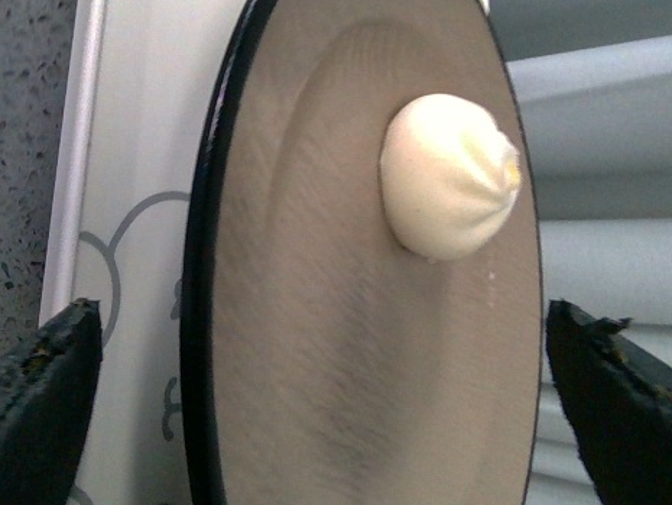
[request] A gripper heading camera-left to come level with the cream-white bun halts here. Which error is this, overshot or stopped short?
[reply] overshot
[request] If the goal is to get the cream-white bun nearer the photo's vertical midline, should I tap its left or right side?
[reply] right
